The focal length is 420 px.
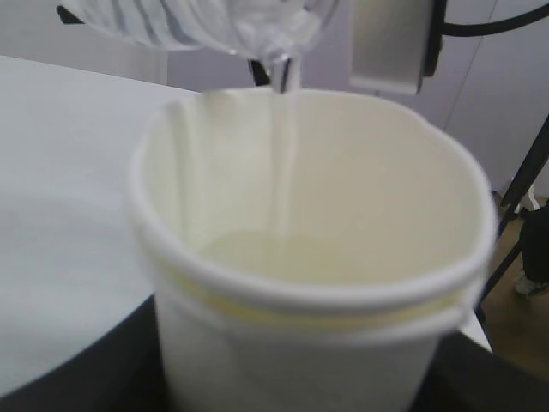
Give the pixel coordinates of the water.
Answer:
[283, 164]

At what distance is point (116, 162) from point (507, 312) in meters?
1.408

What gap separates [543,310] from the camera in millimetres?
1399

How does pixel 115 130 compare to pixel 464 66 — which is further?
pixel 464 66

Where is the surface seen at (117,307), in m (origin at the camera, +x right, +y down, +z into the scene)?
(-0.076, 0.056, 0.206)

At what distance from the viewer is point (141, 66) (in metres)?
1.237

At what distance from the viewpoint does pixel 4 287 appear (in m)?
0.206

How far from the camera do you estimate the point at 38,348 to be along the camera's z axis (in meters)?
0.180

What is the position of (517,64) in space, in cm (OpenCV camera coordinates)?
(98.8, -51.7, 173.2)

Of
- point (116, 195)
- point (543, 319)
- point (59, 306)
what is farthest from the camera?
point (543, 319)

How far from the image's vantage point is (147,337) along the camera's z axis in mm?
72

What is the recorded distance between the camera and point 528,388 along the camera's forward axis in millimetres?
61

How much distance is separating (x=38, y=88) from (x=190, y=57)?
3.979 feet

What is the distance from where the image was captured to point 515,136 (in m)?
1.891

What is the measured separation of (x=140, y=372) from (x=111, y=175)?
26.9 centimetres

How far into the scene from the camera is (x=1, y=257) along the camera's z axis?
0.730 ft

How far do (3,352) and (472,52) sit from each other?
6.152 ft
